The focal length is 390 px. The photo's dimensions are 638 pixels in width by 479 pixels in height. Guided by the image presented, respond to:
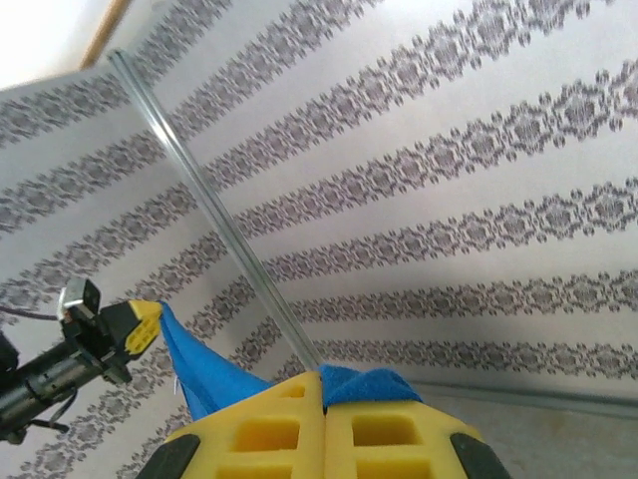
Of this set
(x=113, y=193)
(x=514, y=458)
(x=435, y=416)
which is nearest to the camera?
(x=435, y=416)

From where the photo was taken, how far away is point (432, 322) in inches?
31.11

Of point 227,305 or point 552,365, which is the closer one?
point 552,365

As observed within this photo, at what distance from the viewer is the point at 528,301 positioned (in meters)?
0.642

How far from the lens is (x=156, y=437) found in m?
0.799

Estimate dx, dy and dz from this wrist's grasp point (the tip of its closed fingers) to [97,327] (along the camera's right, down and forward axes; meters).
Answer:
(-0.261, 0.063, 0.363)

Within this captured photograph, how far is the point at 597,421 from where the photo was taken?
0.615 metres

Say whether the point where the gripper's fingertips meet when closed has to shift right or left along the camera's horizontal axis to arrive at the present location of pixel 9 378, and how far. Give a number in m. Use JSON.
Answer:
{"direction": "left", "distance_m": 0.330}

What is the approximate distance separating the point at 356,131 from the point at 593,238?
38.1cm

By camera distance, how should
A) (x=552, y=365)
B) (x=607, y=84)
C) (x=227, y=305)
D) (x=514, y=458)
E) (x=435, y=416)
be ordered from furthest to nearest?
(x=227, y=305), (x=552, y=365), (x=514, y=458), (x=607, y=84), (x=435, y=416)

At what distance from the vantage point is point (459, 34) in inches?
19.41

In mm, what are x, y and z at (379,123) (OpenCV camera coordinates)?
(95, -191, 621)

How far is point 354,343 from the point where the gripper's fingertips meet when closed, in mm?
912

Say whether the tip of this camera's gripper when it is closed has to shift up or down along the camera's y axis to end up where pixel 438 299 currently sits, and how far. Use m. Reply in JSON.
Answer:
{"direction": "down", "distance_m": 0.072}

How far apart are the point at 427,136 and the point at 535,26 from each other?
0.189 m

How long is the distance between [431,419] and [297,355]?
1.057 m

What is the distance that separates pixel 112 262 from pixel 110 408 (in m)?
0.282

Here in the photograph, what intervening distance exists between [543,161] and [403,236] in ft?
0.868

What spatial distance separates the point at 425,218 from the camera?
2.194 ft

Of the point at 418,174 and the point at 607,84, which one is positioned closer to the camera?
the point at 607,84

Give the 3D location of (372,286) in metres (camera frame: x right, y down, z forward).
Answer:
(0.113, 0.091, 0.834)

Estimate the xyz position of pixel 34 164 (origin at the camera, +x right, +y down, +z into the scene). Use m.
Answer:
(-0.527, -0.147, 0.717)

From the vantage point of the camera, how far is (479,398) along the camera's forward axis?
30.19 inches

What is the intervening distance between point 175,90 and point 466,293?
2.341 ft

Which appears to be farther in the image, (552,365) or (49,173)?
(49,173)

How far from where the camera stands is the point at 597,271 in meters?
0.554

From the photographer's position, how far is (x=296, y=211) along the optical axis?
2.730 ft
